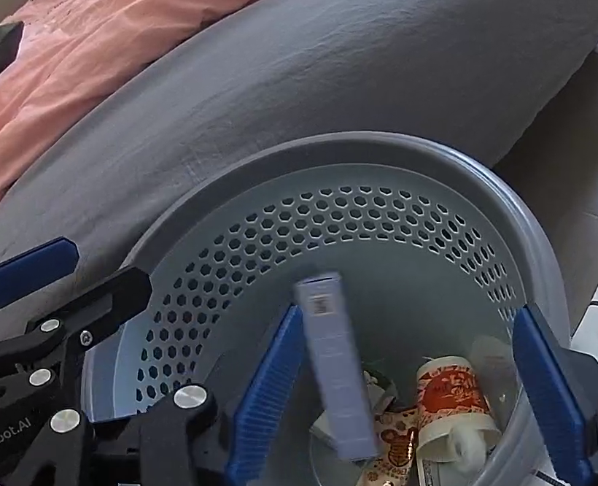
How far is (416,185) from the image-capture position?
26.1 cm

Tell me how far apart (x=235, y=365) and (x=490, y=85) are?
0.491 meters

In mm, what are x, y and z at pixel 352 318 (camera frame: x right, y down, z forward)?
(48, 70, 408)

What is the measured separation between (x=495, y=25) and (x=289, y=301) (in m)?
0.382

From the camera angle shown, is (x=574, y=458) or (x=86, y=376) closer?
(x=574, y=458)

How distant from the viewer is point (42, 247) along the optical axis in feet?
0.632

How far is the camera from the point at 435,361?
0.379m

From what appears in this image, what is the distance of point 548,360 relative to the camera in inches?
3.35

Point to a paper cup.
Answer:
(456, 407)

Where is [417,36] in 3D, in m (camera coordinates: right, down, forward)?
(0.109, -0.200, 0.390)

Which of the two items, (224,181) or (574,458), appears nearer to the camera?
(574,458)

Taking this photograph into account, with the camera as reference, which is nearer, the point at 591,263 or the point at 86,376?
the point at 86,376

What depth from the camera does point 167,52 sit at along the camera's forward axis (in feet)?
1.448

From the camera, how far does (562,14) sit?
0.509 metres

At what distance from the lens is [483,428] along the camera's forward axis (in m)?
0.318

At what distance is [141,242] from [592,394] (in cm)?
27.4

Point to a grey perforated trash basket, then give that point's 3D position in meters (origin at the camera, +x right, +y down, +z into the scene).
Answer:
(510, 214), at (0.096, -0.012, 0.189)

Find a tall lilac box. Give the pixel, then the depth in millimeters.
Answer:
(339,367), 332 millimeters

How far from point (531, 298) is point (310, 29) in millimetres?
322

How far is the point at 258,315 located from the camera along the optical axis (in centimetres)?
36.1
